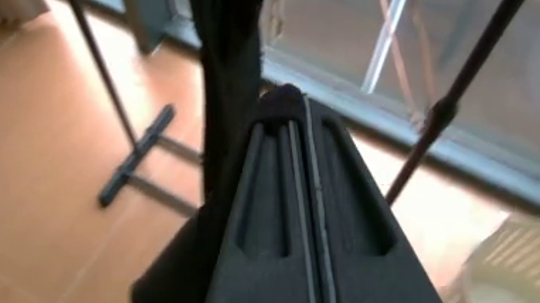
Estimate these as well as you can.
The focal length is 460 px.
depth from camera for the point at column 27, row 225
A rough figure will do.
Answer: 1.39 meters.
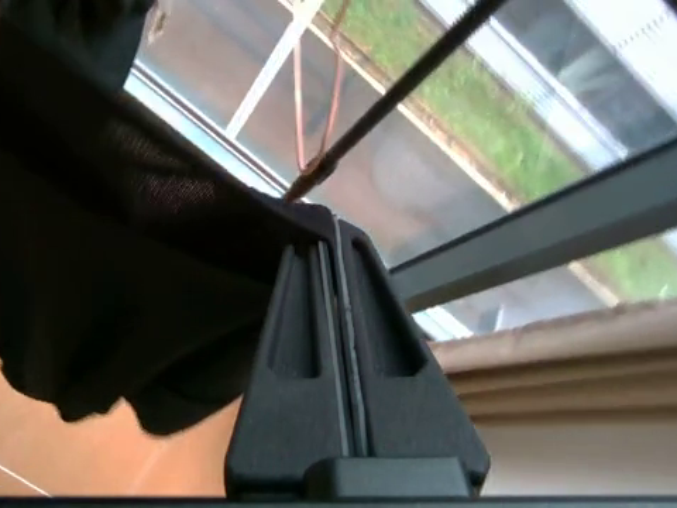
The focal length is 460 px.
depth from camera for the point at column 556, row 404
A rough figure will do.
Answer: 1.13 meters.
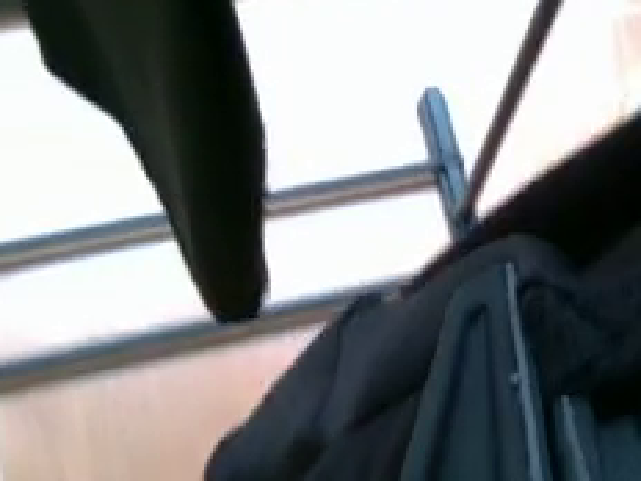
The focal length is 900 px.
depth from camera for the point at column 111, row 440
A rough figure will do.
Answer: 1.20 meters.
